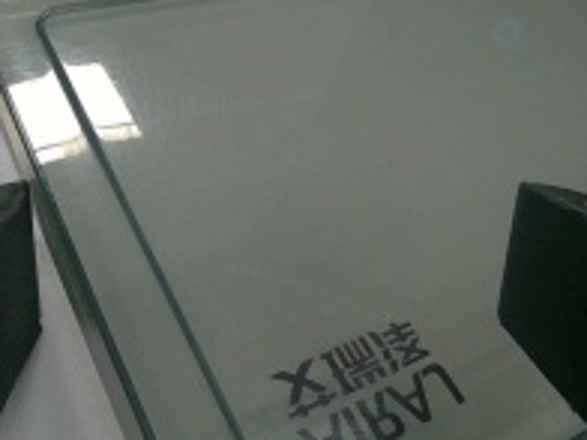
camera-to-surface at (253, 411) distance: 3.8 inches
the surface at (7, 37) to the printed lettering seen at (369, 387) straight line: 3.7 inches
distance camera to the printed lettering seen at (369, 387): 4.0 inches
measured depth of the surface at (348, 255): 4.5 inches
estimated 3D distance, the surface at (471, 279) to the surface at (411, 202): 0.8 inches
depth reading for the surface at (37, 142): 4.4 inches
